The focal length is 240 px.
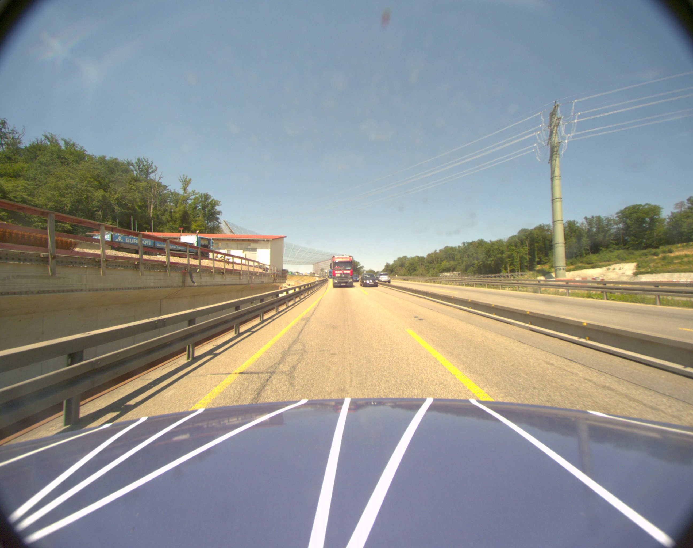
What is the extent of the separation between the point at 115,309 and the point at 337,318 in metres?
9.61

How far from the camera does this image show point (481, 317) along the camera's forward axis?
27.3 feet

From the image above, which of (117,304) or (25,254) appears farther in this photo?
(117,304)

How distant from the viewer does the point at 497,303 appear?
12.7 meters

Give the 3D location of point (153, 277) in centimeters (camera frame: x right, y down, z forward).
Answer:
(-888, 2, 1114)

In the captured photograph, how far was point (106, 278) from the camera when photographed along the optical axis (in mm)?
8904

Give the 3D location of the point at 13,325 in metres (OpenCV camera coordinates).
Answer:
(-9.86, 1.45, 7.18)

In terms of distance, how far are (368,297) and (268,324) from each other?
30.3ft

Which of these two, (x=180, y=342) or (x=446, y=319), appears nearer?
(x=180, y=342)

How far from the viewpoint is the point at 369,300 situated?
15.3 meters

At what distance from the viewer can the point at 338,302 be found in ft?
48.3

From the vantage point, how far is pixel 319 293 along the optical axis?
2220 centimetres

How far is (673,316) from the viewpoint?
315 inches

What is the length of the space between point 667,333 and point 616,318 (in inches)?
85.0

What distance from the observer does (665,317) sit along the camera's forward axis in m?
7.89

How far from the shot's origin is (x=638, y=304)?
11047 mm

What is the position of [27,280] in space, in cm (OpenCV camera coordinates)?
(-872, 11, 662)

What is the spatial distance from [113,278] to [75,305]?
1324mm

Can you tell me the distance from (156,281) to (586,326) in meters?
16.4

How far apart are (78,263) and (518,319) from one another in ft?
44.6

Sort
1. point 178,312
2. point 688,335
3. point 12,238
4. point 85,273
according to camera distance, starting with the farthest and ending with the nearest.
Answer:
point 178,312 > point 85,273 > point 12,238 > point 688,335

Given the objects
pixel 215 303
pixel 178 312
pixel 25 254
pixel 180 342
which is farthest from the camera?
pixel 215 303

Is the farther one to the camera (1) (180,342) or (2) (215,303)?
(2) (215,303)
